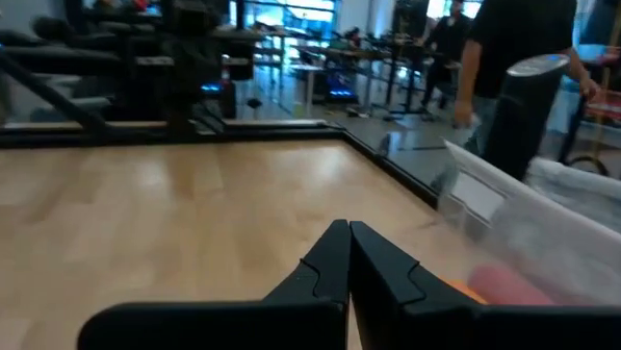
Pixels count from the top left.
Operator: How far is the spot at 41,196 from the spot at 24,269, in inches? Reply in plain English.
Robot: Best guess: 7 inches.
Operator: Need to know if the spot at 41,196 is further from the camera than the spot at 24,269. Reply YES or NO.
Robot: YES
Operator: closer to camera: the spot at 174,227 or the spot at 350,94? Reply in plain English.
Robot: The closer one is the spot at 174,227.
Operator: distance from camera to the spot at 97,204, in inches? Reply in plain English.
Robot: That's 18 inches.
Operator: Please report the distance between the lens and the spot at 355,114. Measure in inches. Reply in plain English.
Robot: The camera is 185 inches from the spot at 355,114.
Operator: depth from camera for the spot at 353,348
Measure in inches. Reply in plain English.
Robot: Somewhere near 11 inches.
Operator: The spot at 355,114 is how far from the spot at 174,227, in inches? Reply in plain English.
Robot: About 175 inches.
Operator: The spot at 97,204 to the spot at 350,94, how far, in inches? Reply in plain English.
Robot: ~193 inches
